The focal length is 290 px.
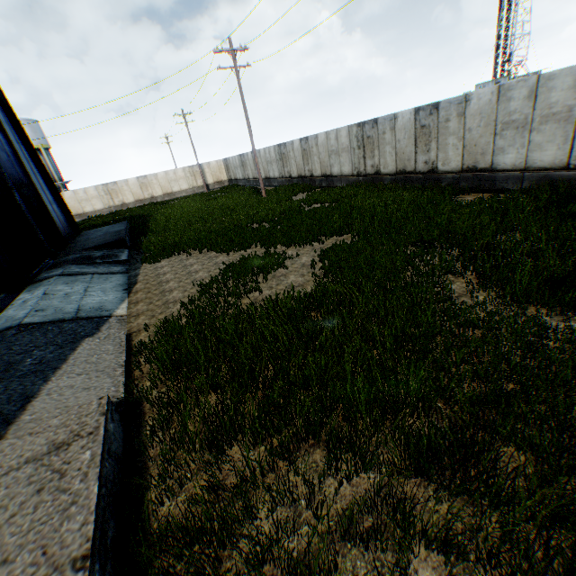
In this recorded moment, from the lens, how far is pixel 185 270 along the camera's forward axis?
10.5 metres

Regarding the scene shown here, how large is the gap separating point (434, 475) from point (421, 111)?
15169 mm

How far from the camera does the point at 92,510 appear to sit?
2.56 metres

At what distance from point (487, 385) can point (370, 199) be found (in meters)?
11.6

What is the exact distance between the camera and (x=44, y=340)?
6348 millimetres

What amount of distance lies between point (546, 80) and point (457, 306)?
31.9 feet

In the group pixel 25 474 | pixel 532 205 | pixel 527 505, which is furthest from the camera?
pixel 532 205

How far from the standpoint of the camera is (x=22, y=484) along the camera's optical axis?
9.64ft

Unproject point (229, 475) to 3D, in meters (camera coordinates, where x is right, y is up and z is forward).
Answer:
(-0.68, -2.16, 3.32)

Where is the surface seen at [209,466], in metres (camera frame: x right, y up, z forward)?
(-0.86, -1.95, 3.14)

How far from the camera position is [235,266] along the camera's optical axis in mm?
9102

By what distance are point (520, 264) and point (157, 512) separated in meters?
7.13

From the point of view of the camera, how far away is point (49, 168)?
1515 inches

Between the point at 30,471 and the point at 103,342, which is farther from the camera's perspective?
the point at 103,342

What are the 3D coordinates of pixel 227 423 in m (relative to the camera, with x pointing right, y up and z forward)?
(-0.74, -1.65, 3.51)

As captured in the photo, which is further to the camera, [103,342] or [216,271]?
[216,271]

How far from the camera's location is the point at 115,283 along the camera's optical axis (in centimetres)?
1026

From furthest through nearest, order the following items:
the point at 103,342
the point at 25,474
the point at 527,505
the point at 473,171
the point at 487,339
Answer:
the point at 473,171 > the point at 103,342 > the point at 487,339 > the point at 25,474 > the point at 527,505

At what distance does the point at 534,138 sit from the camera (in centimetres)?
1002

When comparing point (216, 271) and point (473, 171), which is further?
point (473, 171)

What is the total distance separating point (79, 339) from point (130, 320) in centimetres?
136

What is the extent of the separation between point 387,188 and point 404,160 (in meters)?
1.66

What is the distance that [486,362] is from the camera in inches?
158
